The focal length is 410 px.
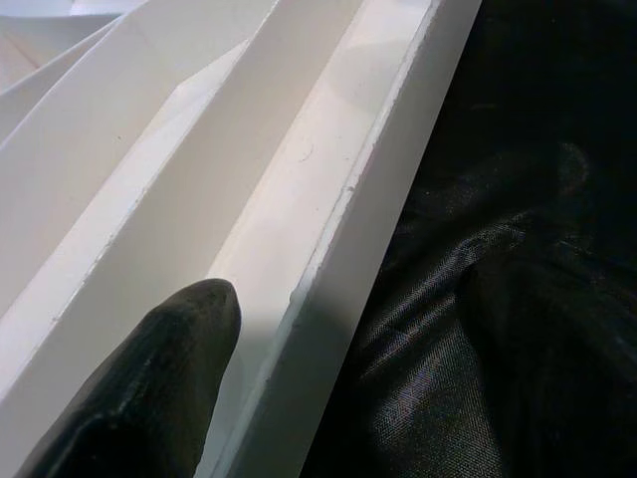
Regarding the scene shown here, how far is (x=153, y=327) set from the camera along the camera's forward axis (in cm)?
6.9

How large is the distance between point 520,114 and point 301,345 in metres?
0.111

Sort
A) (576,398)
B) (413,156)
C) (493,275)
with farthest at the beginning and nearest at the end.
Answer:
(413,156) → (493,275) → (576,398)

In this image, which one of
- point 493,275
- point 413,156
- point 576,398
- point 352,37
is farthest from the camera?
point 352,37

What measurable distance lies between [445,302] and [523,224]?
3.3 cm

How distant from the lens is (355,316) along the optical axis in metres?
0.103

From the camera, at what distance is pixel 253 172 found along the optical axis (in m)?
0.164

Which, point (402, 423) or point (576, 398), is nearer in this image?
point (576, 398)

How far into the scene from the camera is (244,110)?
156 millimetres

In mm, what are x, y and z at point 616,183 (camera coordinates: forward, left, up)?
(112, -83, 16)

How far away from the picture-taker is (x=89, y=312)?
105 millimetres

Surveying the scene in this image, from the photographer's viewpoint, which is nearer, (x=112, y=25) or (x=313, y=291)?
(x=313, y=291)

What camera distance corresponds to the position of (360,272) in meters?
0.103

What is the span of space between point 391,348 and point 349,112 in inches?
4.09

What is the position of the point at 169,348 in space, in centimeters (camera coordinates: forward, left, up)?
(6.6, 2.5, -1.8)

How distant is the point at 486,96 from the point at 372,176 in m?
0.077

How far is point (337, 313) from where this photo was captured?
0.307ft

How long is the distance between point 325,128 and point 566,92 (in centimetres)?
8.8

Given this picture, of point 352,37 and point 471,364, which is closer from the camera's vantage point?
point 471,364

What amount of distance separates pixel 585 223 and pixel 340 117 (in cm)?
9.9

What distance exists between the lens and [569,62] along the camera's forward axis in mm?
143

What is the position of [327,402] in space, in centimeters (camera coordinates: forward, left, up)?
(10.3, -0.1, -4.2)

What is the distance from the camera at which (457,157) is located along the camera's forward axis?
13.4cm
